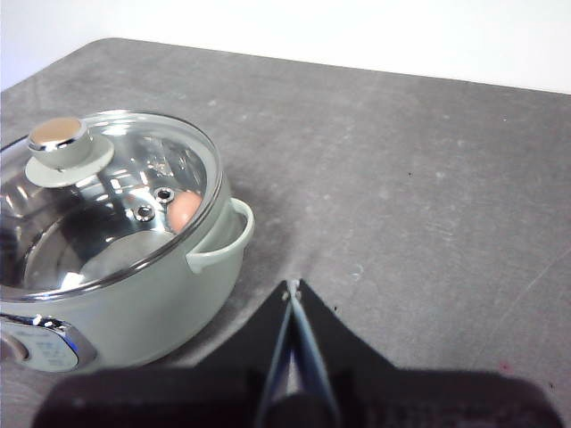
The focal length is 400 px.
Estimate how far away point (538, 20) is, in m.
0.617
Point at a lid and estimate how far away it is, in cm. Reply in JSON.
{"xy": [108, 187], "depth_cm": 42.2}
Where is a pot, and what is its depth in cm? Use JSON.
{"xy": [126, 232], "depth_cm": 45.1}
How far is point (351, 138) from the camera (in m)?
0.615
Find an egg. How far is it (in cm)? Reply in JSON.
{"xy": [181, 209], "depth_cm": 41.5}
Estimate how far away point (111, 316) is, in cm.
29.8
